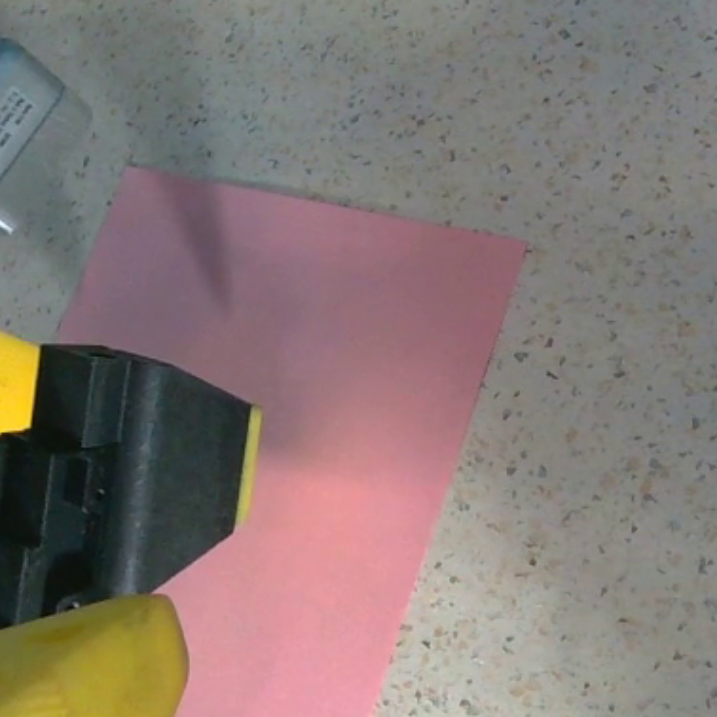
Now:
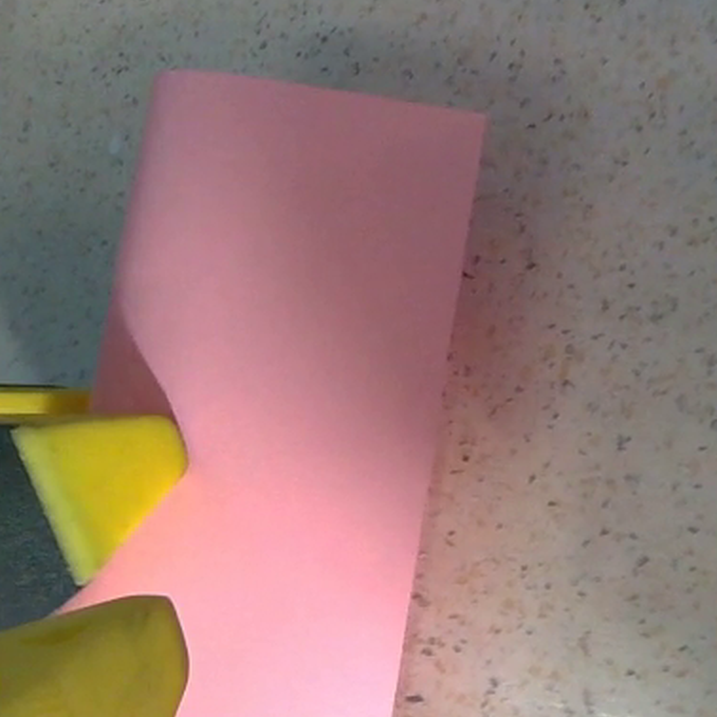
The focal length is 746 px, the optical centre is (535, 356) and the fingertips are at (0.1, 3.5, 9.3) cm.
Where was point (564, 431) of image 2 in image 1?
[642, 547]
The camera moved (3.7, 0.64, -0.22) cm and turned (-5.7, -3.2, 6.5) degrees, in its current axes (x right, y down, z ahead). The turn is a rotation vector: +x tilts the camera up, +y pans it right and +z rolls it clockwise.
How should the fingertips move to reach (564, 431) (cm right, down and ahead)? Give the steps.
Match in image 1: (642, 547)
Lens distortion: small
Without the rotation = (642, 547) rotated by (5.7, 3.2, -6.5) degrees = (699, 456)
Parallax in x = 699 - 564 = 135 px
Pixels from centre = 699 - 535 = 164 px
Depth = (focal length * move right - pixels from centre * move ahead) / parallax = (746 * 3.7 - 164 * (-0.22)) / 135 = (2760.2 - (-36.08)) / 135 = 2796.28 / 135 = 20.7 cm
Right of the camera = (x - centre x) * depth / focal length = (564 - 535) * 20.7 / 746 = 0.8 cm
Down from the camera = (y - centre y) * depth / focal length = (431 - 356) * 20.7 / 746 = 2.1 cm
Offset = (right, down, depth) - fingertips = (0.8, 2.1, 20.7) - (0.1, 3.5, 9.3) = (0.7, -1.4, 11.4) cm
Is that point where the fingertips would close? no
